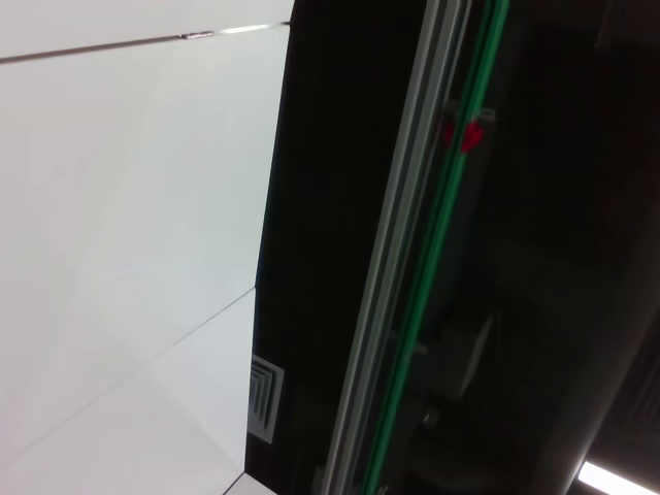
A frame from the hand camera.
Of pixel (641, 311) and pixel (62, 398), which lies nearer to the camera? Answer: pixel (62, 398)
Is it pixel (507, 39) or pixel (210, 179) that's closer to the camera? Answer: pixel (210, 179)
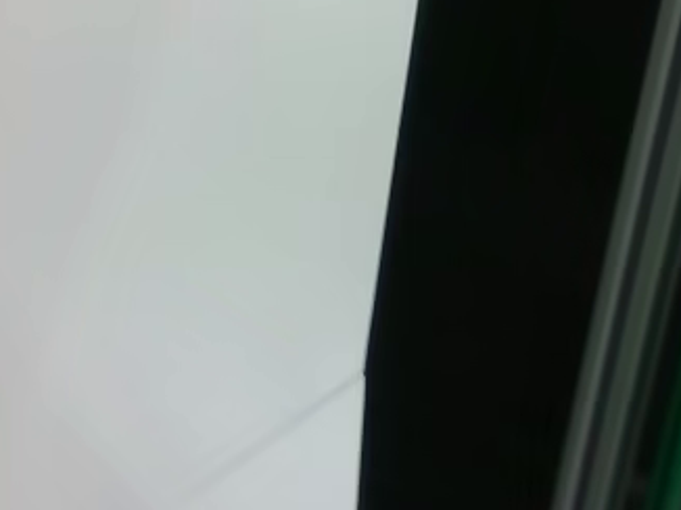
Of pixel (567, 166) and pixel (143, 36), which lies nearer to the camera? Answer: pixel (143, 36)
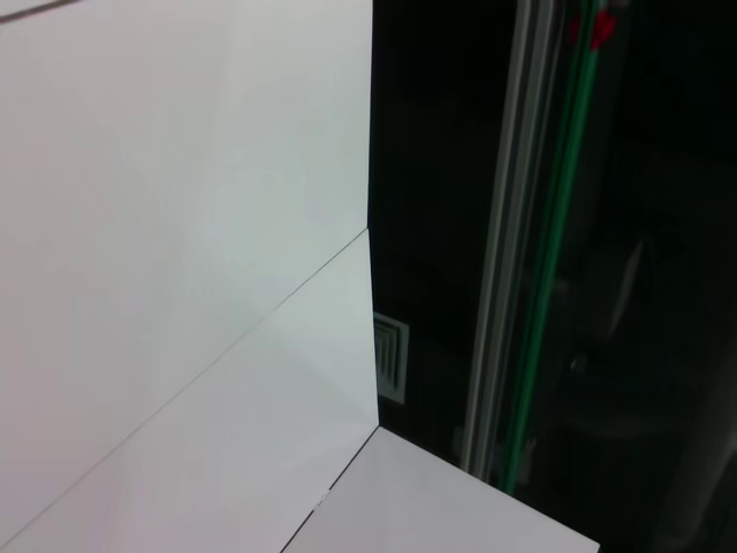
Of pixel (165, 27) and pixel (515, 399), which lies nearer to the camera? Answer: pixel (165, 27)
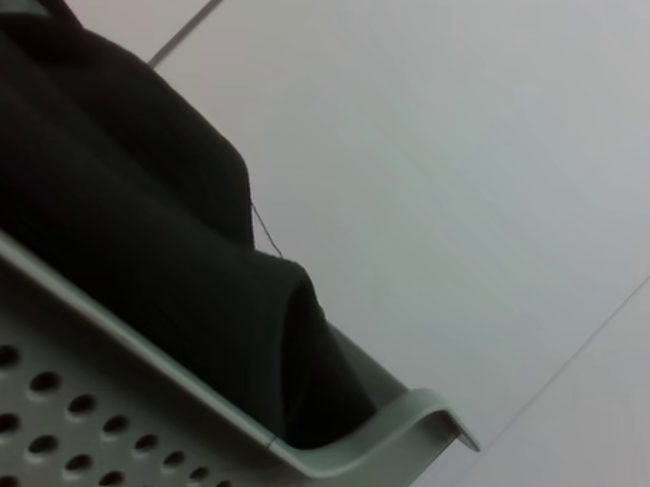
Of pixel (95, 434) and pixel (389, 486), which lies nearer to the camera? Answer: pixel (95, 434)
